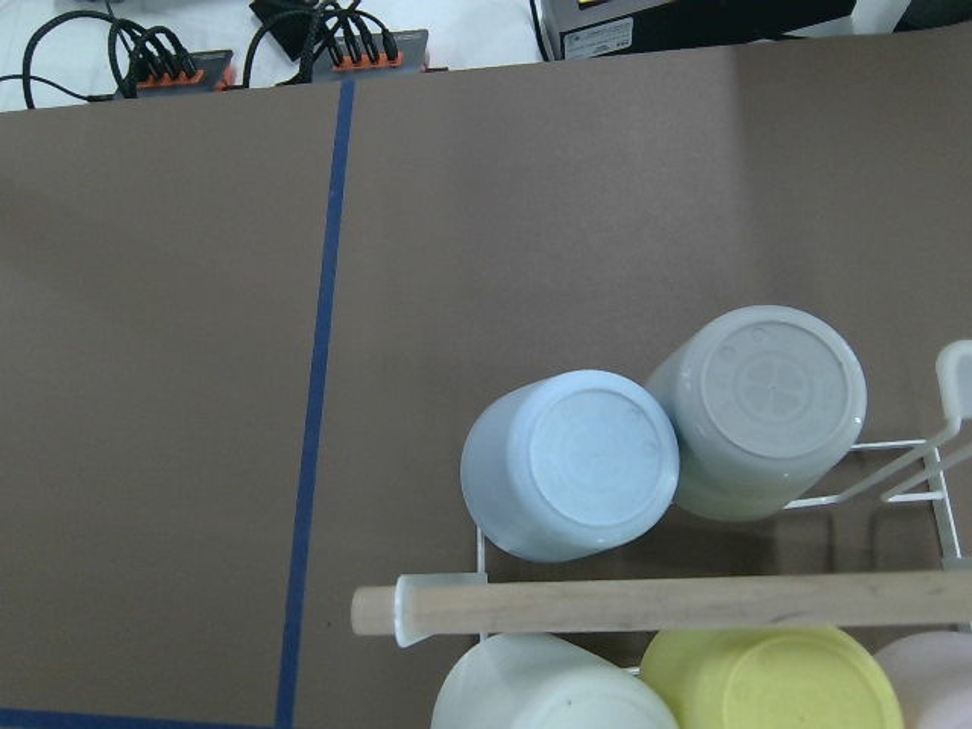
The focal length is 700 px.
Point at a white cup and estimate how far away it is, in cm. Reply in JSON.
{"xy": [568, 470], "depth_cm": 22.2}
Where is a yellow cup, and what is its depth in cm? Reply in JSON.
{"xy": [720, 679], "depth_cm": 20.0}
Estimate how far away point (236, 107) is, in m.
0.479
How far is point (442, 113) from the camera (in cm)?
45.1
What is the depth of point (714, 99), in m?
0.423
